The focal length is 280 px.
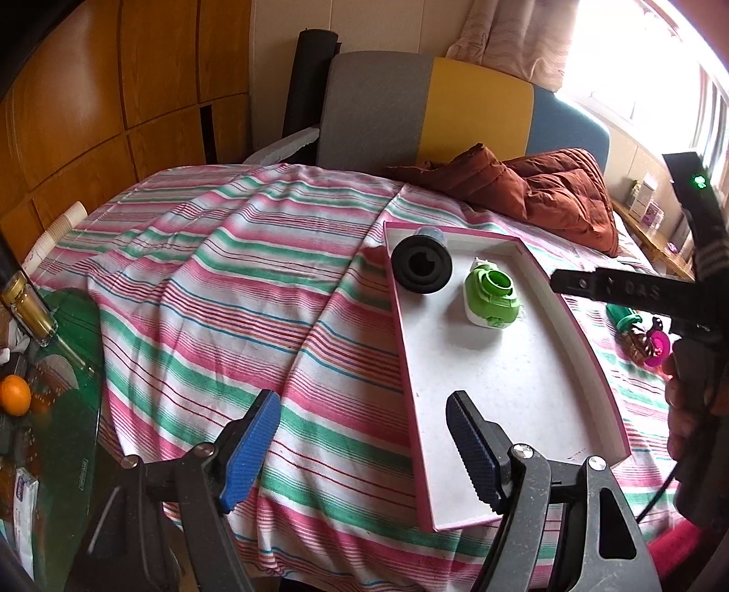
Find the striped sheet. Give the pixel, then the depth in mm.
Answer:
(218, 291), 266 mm

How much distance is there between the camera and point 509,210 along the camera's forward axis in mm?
412

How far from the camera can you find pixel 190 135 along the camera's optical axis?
30.43 inches

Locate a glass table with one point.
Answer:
(68, 364)

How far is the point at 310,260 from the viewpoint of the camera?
11.93 inches

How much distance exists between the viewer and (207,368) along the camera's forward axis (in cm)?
20.5

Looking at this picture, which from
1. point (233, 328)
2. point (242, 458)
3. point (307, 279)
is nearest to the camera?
point (242, 458)

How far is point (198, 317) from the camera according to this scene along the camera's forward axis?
0.788ft

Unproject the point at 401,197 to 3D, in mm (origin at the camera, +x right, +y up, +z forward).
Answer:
(63, 194, 418)

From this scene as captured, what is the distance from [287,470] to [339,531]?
5.1 cm

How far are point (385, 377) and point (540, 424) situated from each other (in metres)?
0.14

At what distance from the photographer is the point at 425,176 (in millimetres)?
444

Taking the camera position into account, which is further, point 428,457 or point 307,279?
point 307,279

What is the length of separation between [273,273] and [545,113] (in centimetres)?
106.6

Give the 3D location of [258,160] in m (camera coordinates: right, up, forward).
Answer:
(-0.272, 0.412, 0.614)

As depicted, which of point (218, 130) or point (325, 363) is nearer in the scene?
point (325, 363)

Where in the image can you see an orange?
(15,395)

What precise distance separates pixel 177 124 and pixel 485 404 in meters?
1.22

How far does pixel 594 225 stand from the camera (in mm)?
419

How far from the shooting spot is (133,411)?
16.4cm
